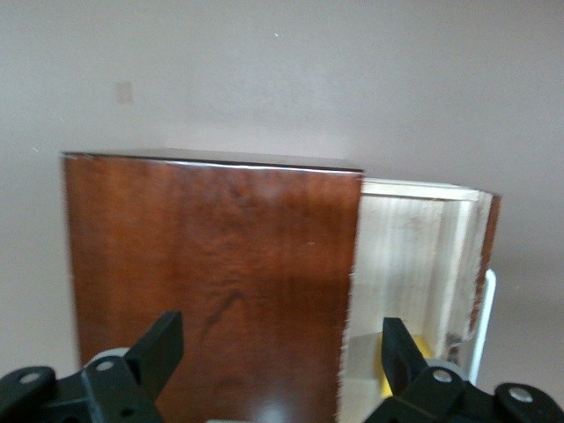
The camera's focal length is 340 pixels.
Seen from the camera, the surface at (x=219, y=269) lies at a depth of 302 millimetres.
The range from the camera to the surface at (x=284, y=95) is 468 millimetres.
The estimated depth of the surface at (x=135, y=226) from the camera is 299 millimetres.
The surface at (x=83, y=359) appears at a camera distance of 332 millimetres.
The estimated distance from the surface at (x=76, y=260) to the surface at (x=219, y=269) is 134 millimetres.
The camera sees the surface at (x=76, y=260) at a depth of 310 millimetres.
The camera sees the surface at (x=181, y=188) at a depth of 289 millimetres.
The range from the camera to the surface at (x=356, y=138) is 472 millimetres.
